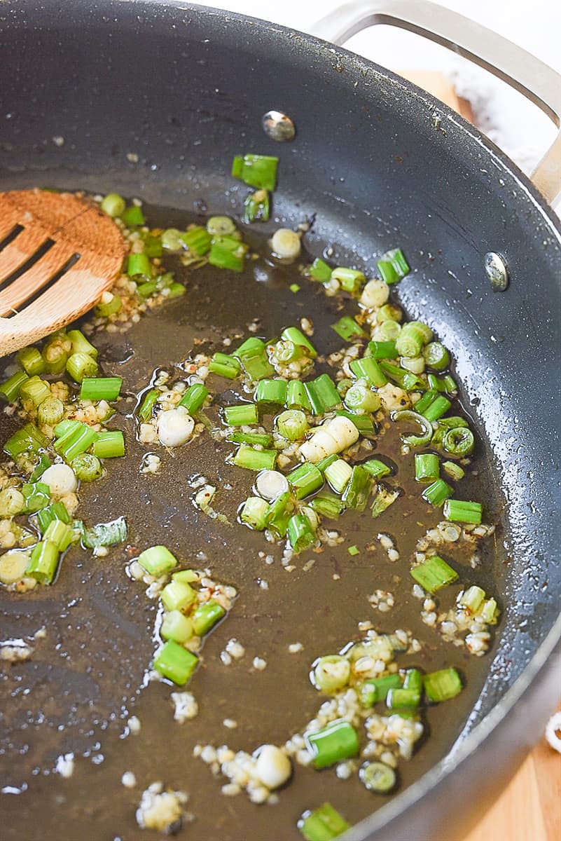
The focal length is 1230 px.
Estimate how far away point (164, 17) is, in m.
0.377
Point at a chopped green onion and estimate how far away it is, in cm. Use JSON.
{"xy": [333, 743], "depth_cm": 30.0}
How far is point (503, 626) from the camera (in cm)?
32.6
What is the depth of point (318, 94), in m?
0.380
